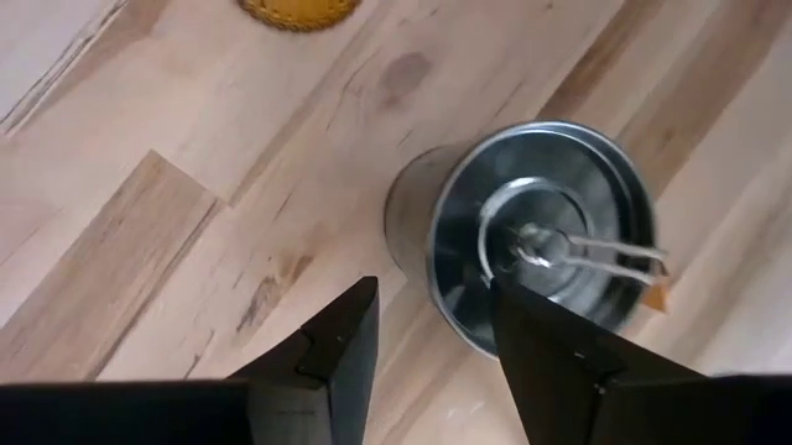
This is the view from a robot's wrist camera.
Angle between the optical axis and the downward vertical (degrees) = 11 degrees
